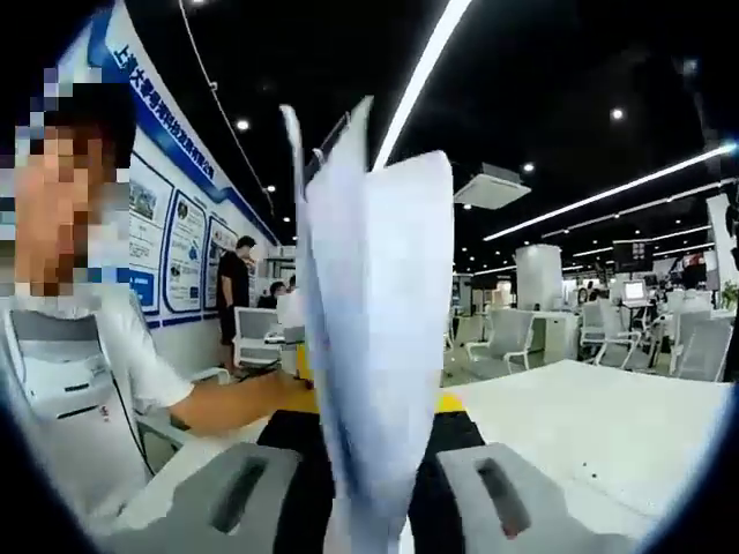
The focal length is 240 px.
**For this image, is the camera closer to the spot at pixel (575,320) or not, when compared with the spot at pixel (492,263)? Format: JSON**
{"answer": true}

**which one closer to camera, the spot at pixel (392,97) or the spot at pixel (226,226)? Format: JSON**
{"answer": "spot at pixel (392,97)"}

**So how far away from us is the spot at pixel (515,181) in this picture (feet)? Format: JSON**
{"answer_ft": 8.6}

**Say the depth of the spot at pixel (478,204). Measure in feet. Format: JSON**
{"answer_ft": 11.2}

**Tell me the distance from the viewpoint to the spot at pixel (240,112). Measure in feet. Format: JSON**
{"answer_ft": 6.7}

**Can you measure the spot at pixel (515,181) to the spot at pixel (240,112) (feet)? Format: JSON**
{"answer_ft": 11.7}

